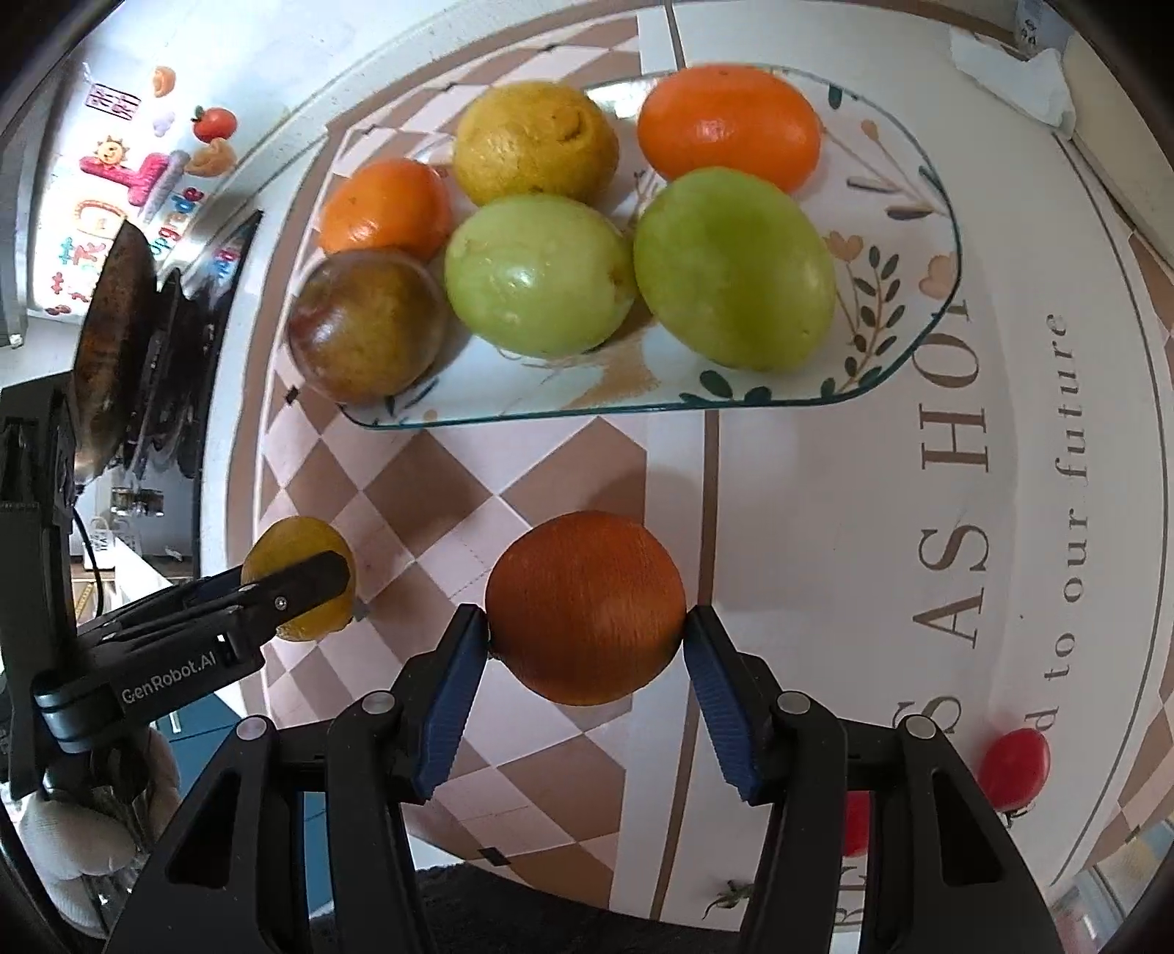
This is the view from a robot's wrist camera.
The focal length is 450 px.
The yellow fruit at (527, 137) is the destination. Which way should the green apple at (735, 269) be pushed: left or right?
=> left
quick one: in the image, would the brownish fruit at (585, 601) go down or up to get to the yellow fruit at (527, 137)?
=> up
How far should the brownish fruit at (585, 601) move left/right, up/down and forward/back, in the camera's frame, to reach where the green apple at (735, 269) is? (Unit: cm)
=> 3.5 cm to the right / 7.5 cm up / 0.0 cm back
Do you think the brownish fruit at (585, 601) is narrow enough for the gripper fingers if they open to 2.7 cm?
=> no
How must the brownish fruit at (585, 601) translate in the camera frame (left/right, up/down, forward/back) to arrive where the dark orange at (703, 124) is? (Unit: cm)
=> 3.6 cm to the right / 13.5 cm up / 0.6 cm forward
